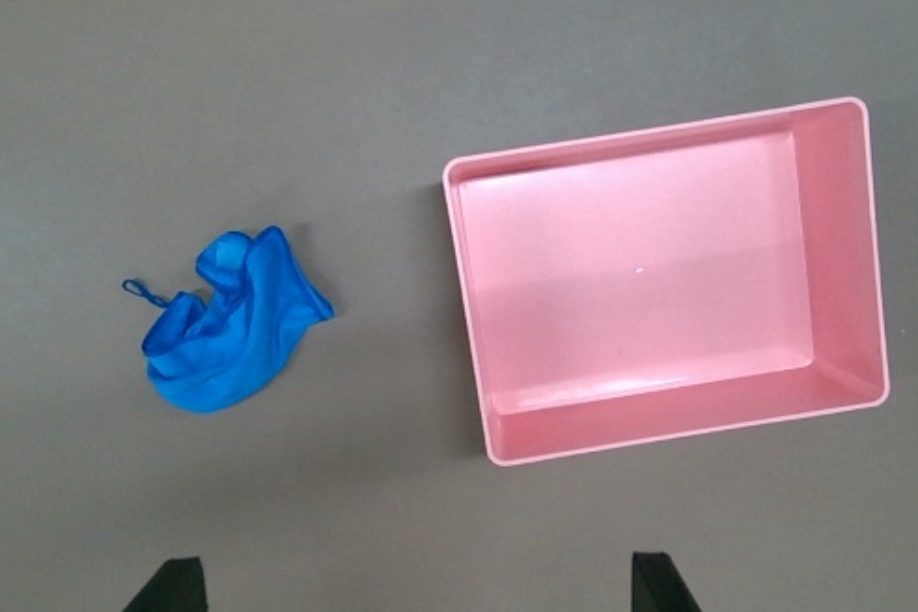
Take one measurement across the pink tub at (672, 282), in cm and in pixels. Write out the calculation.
Physical span ≈ 33.8 cm
Opposite edges: (466, 314), (875, 251)
Span in the image = √((875 − 466)² + (314 − 251)²) = 414 px
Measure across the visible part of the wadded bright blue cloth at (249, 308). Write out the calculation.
Physical span ≈ 15.3 cm
Opposite edges: (149, 357), (307, 281)
Span in the image = √((307 − 149)² + (357 − 281)²) = 175 px
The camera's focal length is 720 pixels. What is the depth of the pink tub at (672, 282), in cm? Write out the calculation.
Depth = focal length × physical span / span in the image = 720 × 33.8 / 414 = 58.8 cm
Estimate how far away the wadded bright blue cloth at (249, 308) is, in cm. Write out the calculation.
Depth = focal length × physical span / span in the image = 720 × 15.3 / 175 = 62.9 cm
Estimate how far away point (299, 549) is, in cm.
69.1
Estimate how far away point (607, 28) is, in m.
0.618
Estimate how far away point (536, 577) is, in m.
0.696
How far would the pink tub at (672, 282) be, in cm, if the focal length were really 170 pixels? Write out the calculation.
Depth = focal length × physical span / span in the image = 170 × 33.8 / 414 = 13.9 cm
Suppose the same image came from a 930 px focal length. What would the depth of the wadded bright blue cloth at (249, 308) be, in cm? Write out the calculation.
Depth = focal length × physical span / span in the image = 930 × 15.3 / 175 = 81.3 cm
